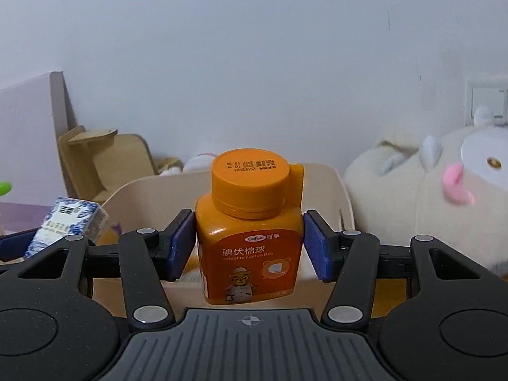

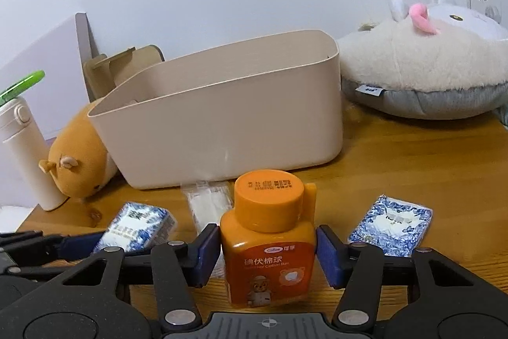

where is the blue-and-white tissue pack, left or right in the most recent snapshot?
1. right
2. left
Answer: 1
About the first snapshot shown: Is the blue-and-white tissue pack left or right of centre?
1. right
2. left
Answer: 2
